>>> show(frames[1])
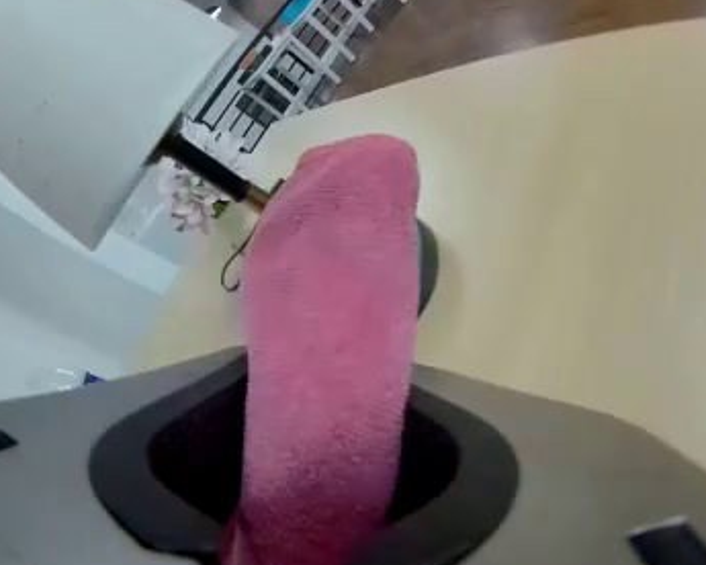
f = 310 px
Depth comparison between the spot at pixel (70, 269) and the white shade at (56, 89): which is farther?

the spot at pixel (70, 269)

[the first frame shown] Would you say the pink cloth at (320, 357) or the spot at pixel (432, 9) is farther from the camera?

the spot at pixel (432, 9)

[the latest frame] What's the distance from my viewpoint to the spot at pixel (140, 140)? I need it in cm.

9.4cm

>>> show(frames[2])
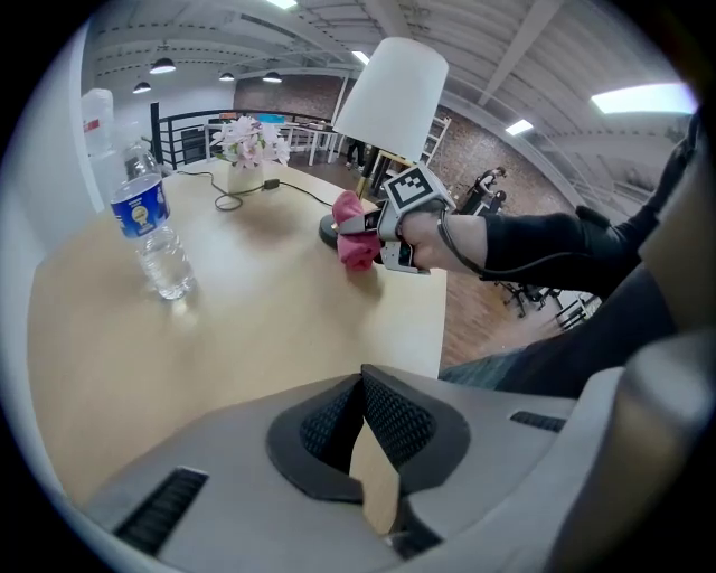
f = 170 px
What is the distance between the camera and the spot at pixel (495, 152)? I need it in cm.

271.5cm

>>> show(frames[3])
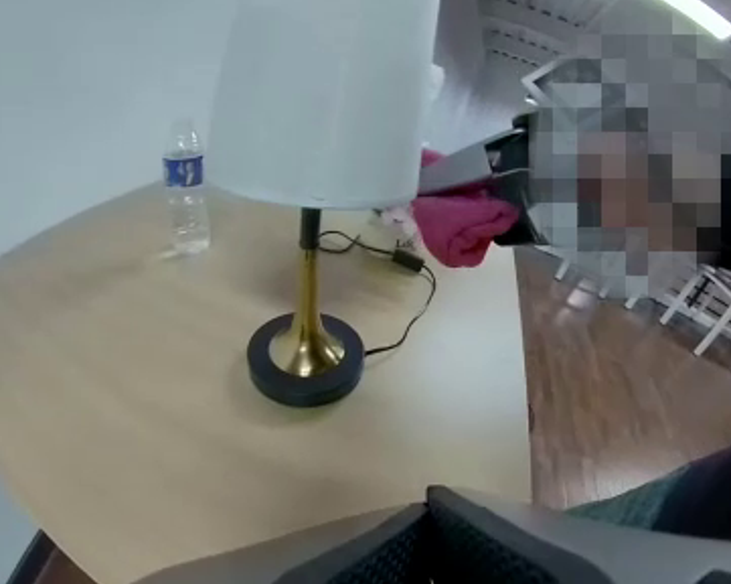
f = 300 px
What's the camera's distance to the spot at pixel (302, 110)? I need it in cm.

15.7cm

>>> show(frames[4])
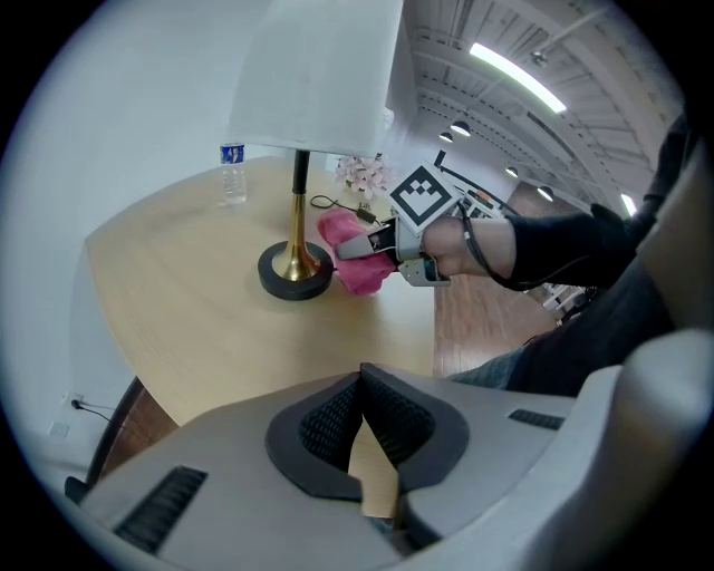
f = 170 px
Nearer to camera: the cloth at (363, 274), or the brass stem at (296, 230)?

the brass stem

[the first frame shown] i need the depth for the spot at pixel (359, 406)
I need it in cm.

8.0cm

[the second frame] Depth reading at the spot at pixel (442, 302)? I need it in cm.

35.3cm

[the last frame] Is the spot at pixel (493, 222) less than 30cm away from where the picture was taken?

yes

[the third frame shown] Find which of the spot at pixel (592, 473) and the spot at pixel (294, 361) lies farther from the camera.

the spot at pixel (592, 473)

